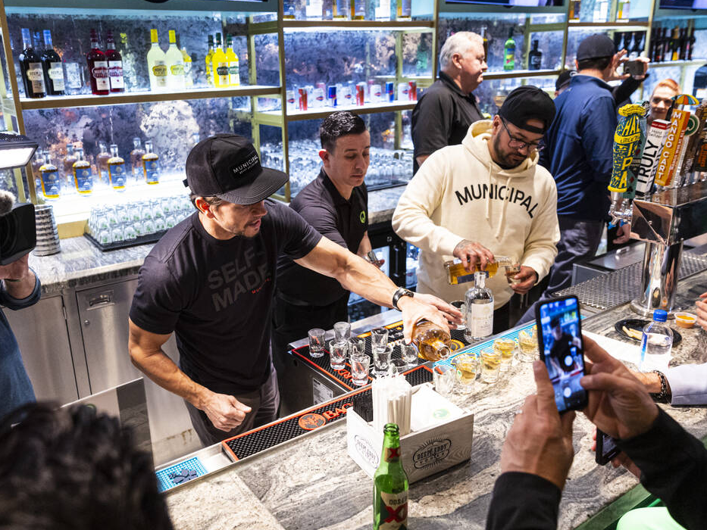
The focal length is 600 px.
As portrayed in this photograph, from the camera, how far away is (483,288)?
6.92 feet

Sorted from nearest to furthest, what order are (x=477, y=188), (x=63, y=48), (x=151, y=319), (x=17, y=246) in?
(x=17, y=246)
(x=151, y=319)
(x=477, y=188)
(x=63, y=48)

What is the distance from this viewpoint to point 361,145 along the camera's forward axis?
111 inches

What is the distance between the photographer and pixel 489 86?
217 inches

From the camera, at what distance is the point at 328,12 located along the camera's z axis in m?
4.39

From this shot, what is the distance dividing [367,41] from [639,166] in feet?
10.3

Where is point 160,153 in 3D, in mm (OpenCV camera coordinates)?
(-1269, -734, 3870)

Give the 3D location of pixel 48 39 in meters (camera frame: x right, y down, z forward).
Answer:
(-1.63, -1.21, 3.10)

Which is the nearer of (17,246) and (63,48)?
(17,246)

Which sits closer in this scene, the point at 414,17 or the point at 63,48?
the point at 63,48

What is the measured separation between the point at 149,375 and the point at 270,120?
2435 mm

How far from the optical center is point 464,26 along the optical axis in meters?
5.28

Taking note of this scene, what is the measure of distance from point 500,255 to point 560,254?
64.7 inches

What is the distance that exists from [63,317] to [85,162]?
1.11 metres

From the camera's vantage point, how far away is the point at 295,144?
451 cm

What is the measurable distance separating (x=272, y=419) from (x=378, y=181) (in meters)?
2.61

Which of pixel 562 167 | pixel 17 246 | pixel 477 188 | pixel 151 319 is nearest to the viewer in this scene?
pixel 17 246

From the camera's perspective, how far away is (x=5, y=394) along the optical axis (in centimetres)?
167

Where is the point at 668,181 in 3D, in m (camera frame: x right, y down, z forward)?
(1.05, -0.28, 2.08)

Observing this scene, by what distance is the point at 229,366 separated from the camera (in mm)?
2113

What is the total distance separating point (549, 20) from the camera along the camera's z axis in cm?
561

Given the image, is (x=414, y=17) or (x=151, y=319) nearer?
(x=151, y=319)

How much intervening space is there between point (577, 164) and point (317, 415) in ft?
9.96
